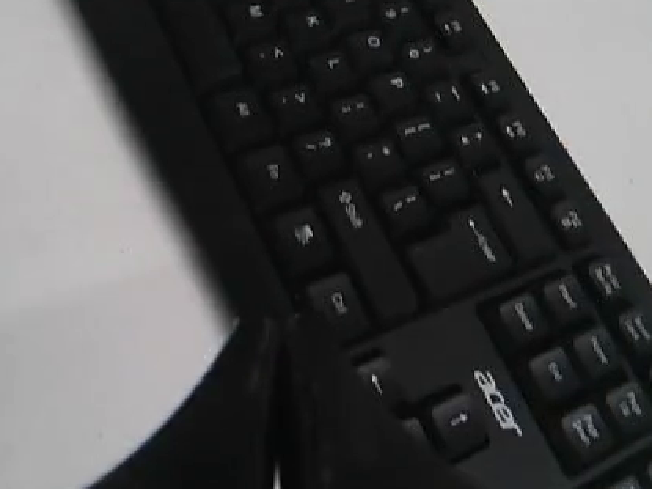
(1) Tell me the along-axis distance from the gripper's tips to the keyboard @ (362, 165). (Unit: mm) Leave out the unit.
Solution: 147
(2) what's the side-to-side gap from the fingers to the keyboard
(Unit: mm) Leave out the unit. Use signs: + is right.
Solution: 31
